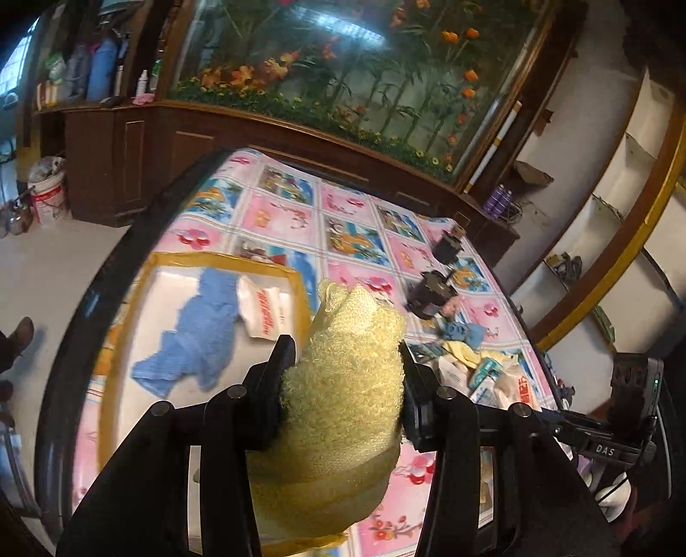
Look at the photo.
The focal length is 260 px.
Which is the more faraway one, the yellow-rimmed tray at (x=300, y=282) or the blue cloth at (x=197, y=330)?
The yellow-rimmed tray.
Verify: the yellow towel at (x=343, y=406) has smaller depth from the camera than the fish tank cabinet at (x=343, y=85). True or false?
True.
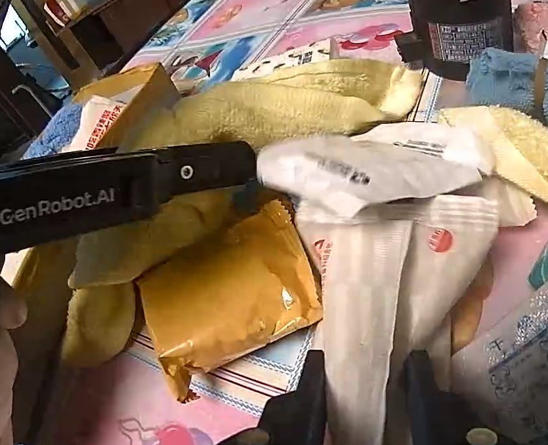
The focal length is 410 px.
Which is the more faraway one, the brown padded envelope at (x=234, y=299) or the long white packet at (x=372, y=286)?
The brown padded envelope.
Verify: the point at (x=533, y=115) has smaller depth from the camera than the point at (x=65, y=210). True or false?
False.
